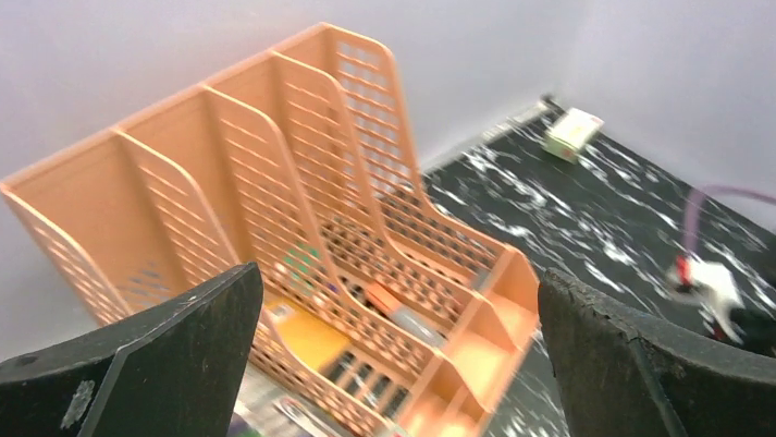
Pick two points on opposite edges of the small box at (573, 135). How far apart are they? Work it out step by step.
Actual size ~ 6.5 cm
Edges: (557, 122), (586, 145)
Apparent size = sqrt((586 - 557)**2 + (145 - 122)**2) = 37 px
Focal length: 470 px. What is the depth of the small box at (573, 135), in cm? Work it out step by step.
Distance from the camera = focal length * actual size / apparent size = 470 * 6.5 / 37 = 82.6 cm
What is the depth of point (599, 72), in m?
0.858
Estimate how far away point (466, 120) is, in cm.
79.6
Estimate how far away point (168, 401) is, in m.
0.093
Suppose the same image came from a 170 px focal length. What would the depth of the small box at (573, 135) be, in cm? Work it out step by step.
Distance from the camera = focal length * actual size / apparent size = 170 * 6.5 / 37 = 29.9 cm
